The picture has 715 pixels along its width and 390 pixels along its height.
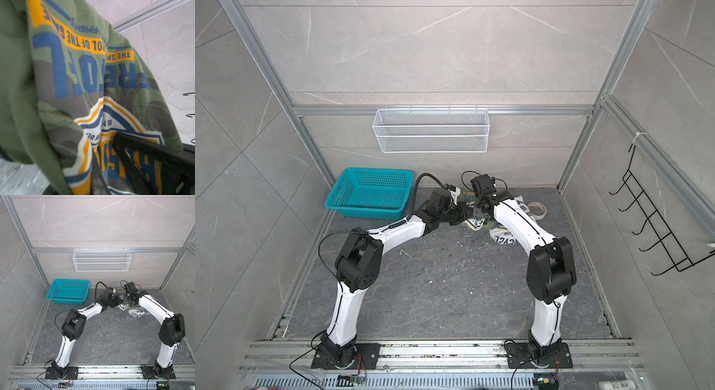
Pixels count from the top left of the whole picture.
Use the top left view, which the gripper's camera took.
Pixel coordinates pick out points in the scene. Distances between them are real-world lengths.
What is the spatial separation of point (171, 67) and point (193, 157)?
46.6 centimetres

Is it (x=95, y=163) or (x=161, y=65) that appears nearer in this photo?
(x=95, y=163)

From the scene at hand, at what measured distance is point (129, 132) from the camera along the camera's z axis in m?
0.112

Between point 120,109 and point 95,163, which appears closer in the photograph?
point 95,163

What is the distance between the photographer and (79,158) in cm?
5.8

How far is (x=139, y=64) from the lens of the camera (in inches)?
4.84

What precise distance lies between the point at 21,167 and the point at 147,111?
0.208 metres

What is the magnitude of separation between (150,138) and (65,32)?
10.5 centimetres

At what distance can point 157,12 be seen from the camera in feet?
1.455

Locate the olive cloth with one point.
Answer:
(61, 76)

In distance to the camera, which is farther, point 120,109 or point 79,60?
point 120,109

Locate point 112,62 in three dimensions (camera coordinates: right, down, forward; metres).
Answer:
(0.017, -0.038, 0.128)

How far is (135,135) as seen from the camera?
109mm

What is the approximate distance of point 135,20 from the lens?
47.3 cm

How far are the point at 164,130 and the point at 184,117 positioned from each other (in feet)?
1.534

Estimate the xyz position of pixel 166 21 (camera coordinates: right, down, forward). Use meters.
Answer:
(0.255, -0.267, 0.444)

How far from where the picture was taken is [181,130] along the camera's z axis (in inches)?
19.25

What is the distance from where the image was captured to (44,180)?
20.4 centimetres
